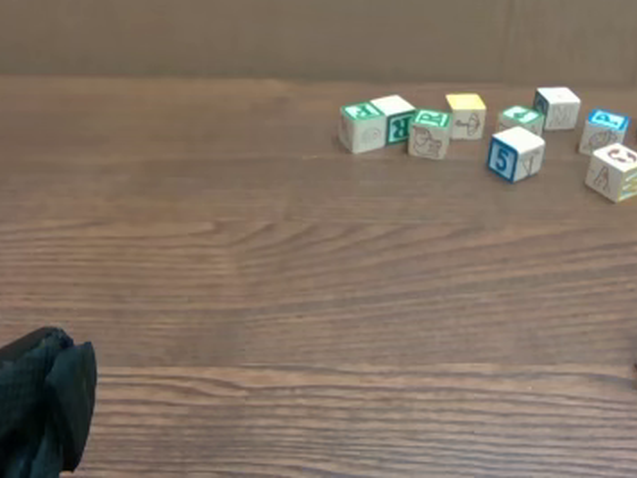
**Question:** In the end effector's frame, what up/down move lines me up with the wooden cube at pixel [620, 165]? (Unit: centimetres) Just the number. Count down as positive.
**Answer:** 12.2

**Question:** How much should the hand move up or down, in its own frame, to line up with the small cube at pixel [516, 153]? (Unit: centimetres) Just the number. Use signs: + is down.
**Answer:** 12.0

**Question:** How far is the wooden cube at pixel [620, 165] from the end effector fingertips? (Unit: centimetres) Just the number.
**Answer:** 38.6

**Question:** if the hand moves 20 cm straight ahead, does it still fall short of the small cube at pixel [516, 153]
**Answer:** Yes.

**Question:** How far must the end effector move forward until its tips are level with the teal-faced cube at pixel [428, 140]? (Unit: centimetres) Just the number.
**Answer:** 36.7

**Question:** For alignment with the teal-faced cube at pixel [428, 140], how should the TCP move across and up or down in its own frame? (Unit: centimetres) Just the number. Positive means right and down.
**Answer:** (5.4, 12.6)

